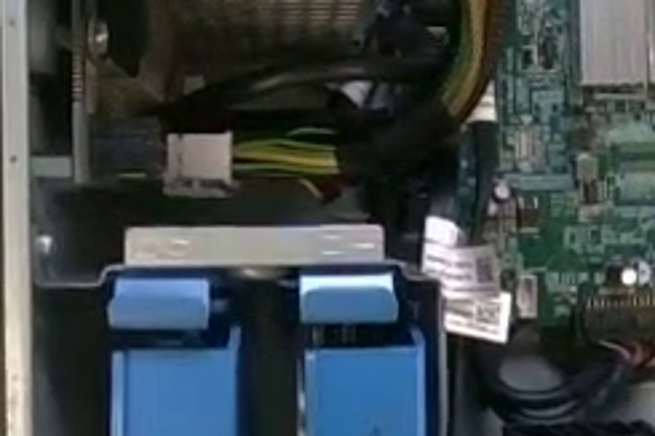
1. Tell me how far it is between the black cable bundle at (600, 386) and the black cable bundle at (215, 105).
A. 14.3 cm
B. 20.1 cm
A
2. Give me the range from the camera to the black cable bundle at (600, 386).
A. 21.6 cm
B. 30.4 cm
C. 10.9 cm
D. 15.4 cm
B
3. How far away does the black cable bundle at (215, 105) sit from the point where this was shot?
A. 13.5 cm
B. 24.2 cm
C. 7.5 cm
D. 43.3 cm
B
